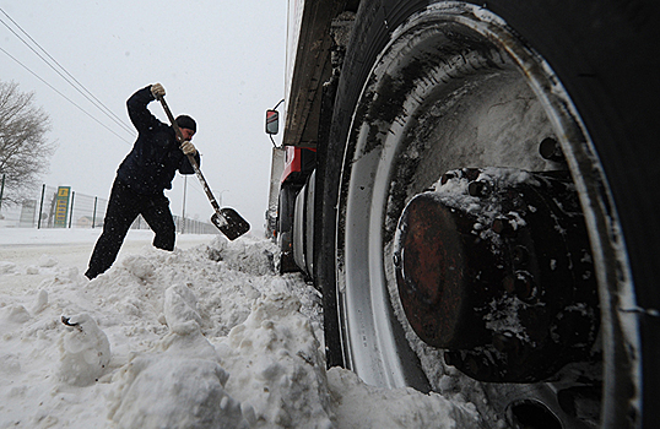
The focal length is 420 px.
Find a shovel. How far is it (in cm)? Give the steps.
Location: (221, 215)
Opposite edges: (158, 97), (238, 237)
Apparent size = sqrt((238 - 158)^2 + (237 - 97)^2) = 161 px
Real size: about 152.9 cm
Depth = focal length * real size / apparent size = 420 * 152.9 / 161 = 398.9 cm
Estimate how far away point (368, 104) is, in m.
1.420
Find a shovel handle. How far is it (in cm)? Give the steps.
Location: (189, 156)
Opposite edges: (160, 97), (220, 215)
Apparent size = sqrt((220 - 160)^2 + (215 - 97)^2) = 132 px
Real size: about 112.6 cm
Depth = focal length * real size / apparent size = 420 * 112.6 / 132 = 358.3 cm
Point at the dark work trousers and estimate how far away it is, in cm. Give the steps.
Location: (123, 222)
Opposite edges: (85, 272), (165, 196)
Apparent size = sqrt((165 - 85)^2 + (272 - 196)^2) = 110 px
Real size: about 77.8 cm
Depth = focal length * real size / apparent size = 420 * 77.8 / 110 = 297.1 cm
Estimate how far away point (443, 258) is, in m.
1.047
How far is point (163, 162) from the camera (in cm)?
324.1
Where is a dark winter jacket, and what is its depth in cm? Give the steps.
Location: (151, 151)
Opposite edges: (144, 88), (157, 193)
Apparent size = sqrt((157 - 144)^2 + (193 - 88)^2) = 106 px
Real size: about 79.2 cm
Depth = focal length * real size / apparent size = 420 * 79.2 / 106 = 313.8 cm
